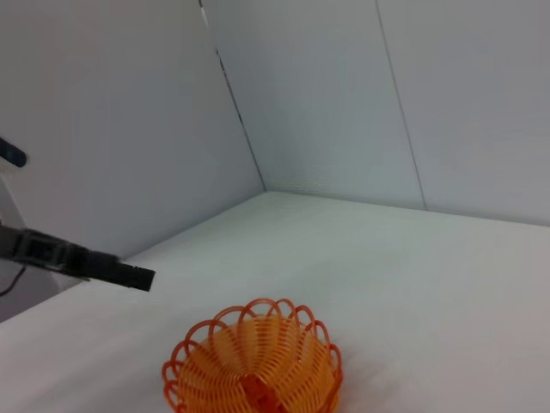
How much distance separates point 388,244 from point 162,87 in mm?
484

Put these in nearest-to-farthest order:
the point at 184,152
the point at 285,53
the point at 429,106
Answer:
the point at 429,106, the point at 285,53, the point at 184,152

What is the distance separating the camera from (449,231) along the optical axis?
0.566 meters

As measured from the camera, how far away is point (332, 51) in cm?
65.8

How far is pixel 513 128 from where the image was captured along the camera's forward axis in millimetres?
491

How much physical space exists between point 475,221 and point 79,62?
0.610 metres

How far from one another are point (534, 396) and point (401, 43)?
376 mm

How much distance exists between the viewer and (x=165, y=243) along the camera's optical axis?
0.875 meters

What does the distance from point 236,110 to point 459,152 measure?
47.8 cm

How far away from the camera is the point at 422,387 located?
1.165 feet

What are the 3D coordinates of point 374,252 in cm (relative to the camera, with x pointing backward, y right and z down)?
(-57.6, 10.4, 4.9)

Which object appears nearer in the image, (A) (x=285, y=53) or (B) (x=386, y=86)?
(B) (x=386, y=86)

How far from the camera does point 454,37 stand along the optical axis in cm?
50.0

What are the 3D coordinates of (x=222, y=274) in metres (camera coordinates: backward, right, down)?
(-0.665, -0.075, 0.085)

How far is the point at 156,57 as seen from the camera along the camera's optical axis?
85.2 cm

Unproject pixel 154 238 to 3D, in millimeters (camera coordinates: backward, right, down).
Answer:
(-888, -215, 53)

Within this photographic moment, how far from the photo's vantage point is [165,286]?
68.9cm

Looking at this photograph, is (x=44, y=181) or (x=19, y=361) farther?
(x=44, y=181)

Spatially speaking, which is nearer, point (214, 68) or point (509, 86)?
point (509, 86)

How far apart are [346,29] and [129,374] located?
1.470ft

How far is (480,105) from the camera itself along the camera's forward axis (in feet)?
1.668

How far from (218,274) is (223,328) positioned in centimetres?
21.3

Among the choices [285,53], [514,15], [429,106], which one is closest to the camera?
[514,15]
